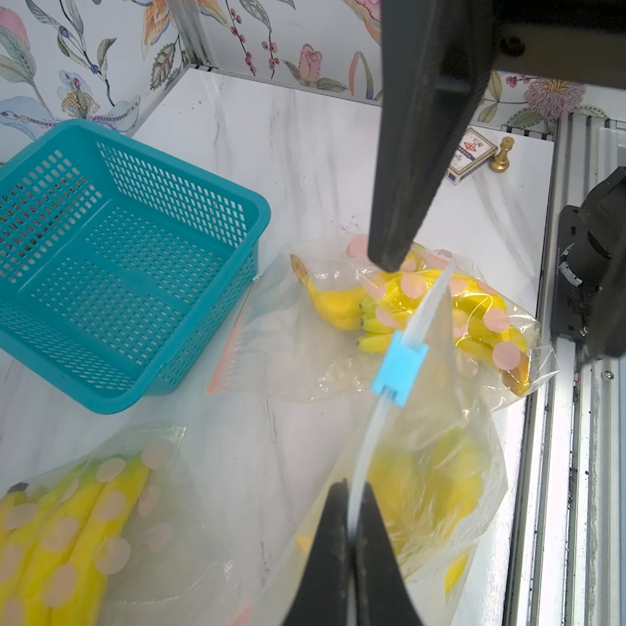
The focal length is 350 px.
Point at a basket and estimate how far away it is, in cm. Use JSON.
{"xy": [93, 259], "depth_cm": 50.1}
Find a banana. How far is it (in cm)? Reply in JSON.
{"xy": [121, 492], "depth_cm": 31.6}
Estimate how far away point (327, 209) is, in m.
0.536
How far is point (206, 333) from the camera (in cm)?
41.7
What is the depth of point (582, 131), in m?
0.593
